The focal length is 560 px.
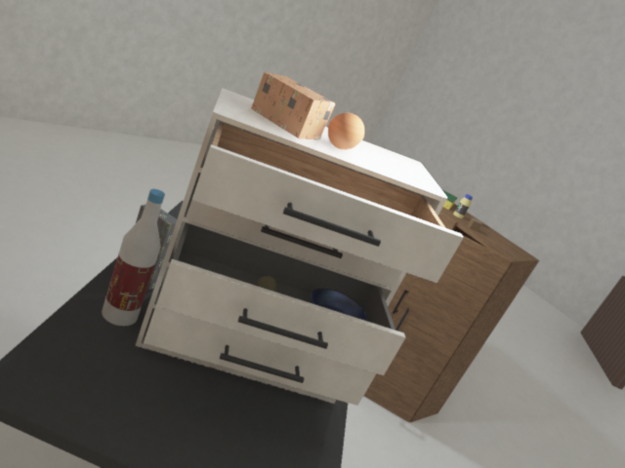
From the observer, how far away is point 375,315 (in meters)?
1.084

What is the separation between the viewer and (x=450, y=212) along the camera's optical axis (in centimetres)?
236.3

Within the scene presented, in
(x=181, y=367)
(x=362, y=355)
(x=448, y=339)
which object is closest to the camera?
(x=362, y=355)

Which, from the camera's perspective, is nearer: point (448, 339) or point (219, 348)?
point (219, 348)

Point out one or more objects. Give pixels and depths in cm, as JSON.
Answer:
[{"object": "ball", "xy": [346, 131], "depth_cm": 98.2}, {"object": "box", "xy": [292, 106], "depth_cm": 97.6}, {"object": "bottle", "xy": [135, 265], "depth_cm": 107.9}]

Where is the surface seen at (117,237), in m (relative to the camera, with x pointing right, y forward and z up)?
(-0.991, 2.765, -0.017)

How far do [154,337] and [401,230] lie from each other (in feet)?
1.511

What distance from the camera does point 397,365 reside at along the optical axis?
7.704 ft

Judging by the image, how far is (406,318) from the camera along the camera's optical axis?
2279 mm

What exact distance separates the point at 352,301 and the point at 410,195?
243 millimetres

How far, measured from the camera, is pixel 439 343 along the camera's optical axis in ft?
7.428

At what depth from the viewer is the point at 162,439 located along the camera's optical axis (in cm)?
93.3

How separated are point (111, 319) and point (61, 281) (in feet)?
4.332

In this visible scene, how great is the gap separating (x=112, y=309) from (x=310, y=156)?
1.695ft

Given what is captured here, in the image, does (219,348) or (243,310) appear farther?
(219,348)

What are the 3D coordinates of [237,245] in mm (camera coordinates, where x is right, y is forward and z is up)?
(-147, 1082, -22)

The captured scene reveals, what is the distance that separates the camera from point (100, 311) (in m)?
1.152

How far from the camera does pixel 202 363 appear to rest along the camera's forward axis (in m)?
1.121
